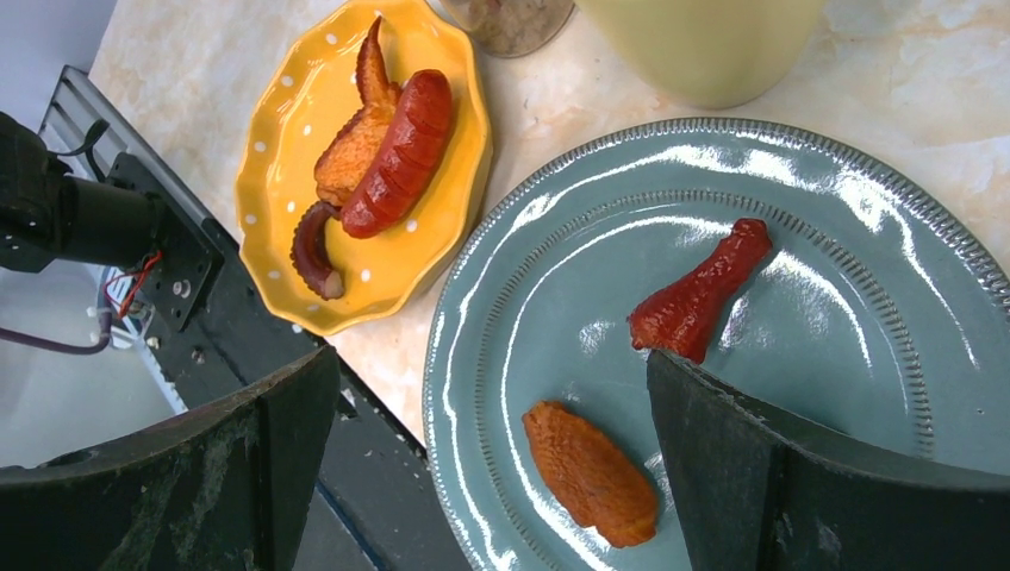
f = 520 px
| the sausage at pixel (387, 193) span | 9.1 cm. |
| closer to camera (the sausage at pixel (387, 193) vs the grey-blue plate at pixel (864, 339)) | The grey-blue plate. |
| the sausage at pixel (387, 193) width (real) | 2.9 cm. |
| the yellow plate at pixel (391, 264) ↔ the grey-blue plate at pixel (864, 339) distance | 21.7 cm. |
